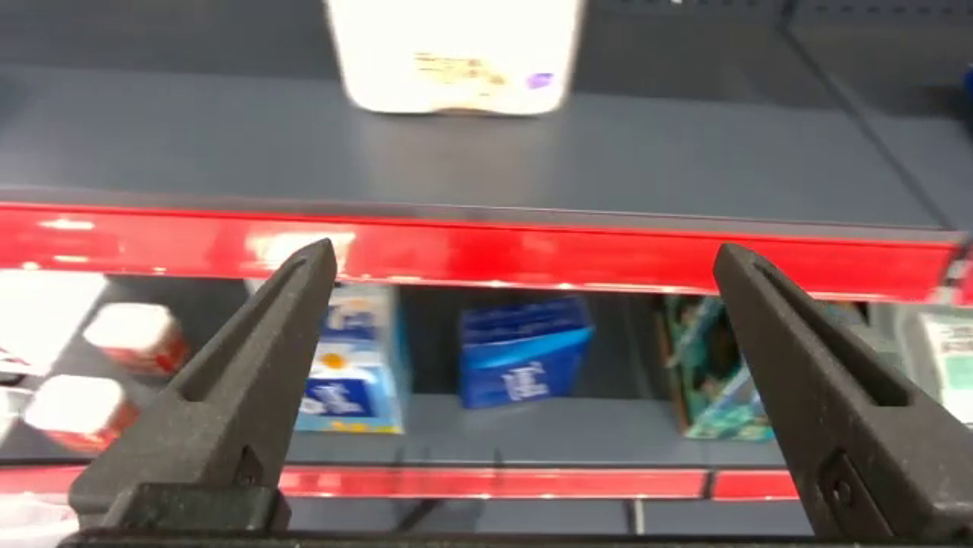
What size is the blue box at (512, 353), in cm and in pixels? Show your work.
Actual size ≈ 14.2 cm
Edge pixels: (462, 361), (587, 343)
Size in pixels = √((587 − 462)² + (361 − 343)²) = 126 px
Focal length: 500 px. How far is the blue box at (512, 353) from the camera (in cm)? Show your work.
Depth = focal length × actual size ÷ size in pixels = 500 × 14.2 ÷ 126 = 56.3 cm
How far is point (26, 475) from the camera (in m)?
0.587
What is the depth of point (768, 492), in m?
0.624
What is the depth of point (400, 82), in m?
0.316
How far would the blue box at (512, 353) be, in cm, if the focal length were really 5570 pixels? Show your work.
Depth = focal length × actual size ÷ size in pixels = 5570 × 14.2 ÷ 126 = 627.7 cm
